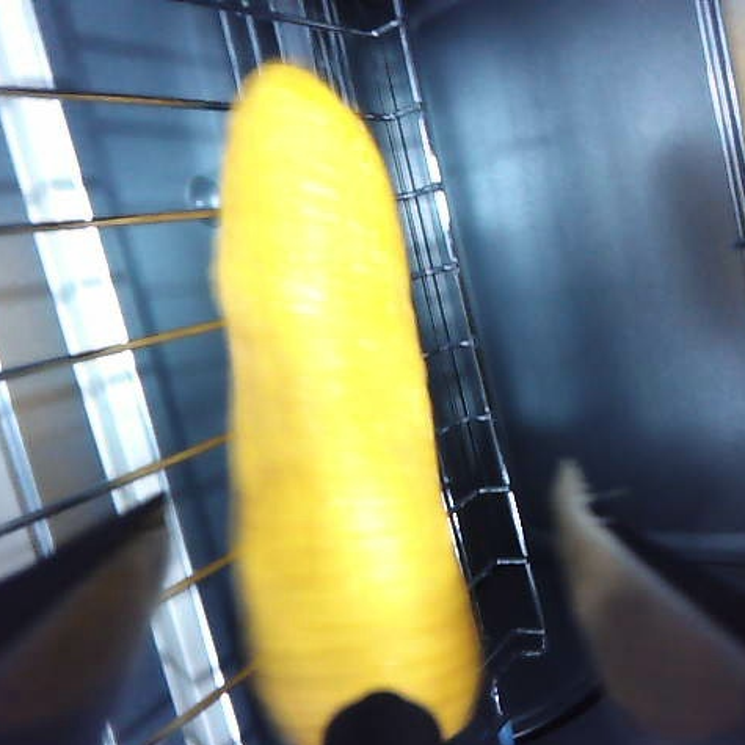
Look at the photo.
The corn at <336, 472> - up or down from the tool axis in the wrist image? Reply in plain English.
Direction: up.
